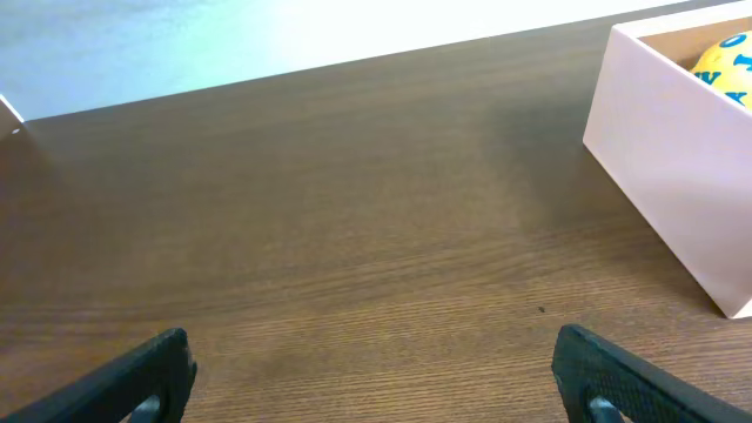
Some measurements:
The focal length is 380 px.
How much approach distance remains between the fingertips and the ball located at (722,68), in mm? Around 207 mm.
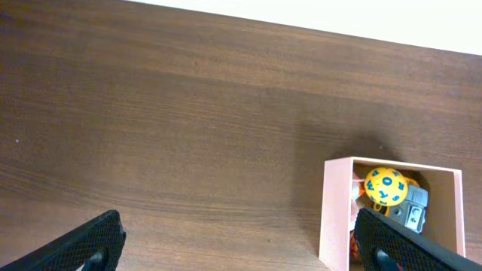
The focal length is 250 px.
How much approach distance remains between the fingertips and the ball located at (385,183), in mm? Around 253 mm.
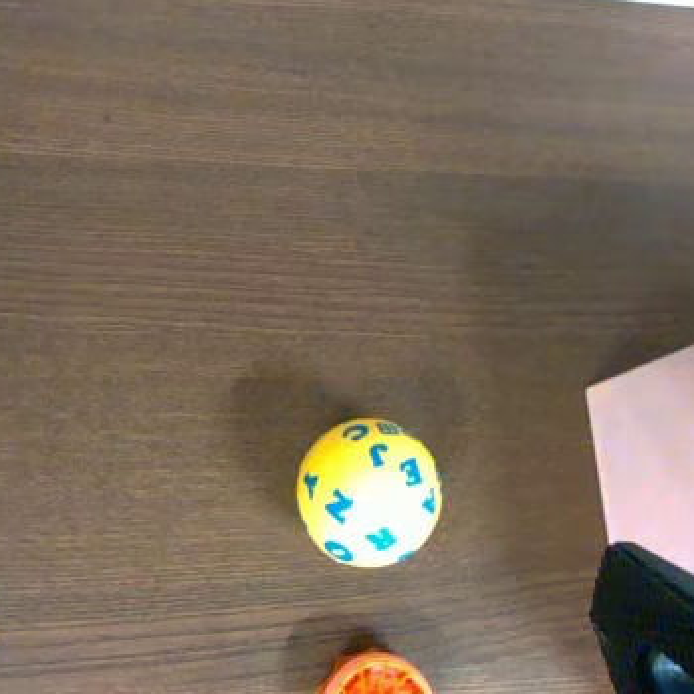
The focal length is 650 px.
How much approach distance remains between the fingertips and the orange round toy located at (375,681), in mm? Around 124 mm.
